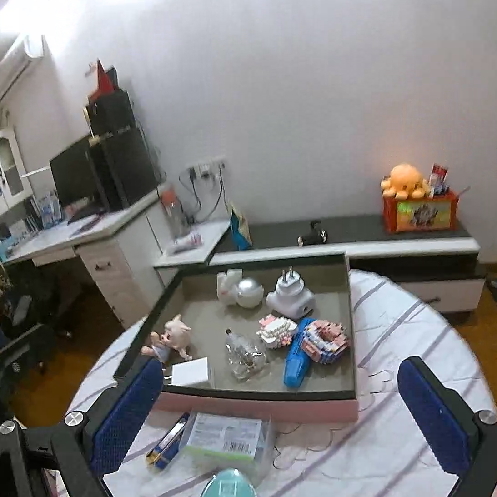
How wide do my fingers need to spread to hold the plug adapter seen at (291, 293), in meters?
0.060
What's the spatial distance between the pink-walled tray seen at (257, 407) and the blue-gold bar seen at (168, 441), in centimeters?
10.9
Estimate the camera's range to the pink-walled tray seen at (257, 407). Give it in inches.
9.8
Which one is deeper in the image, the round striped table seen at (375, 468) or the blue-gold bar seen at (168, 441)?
blue-gold bar
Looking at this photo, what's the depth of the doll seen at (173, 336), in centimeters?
34.7
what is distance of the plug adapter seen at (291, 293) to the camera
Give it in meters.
0.365
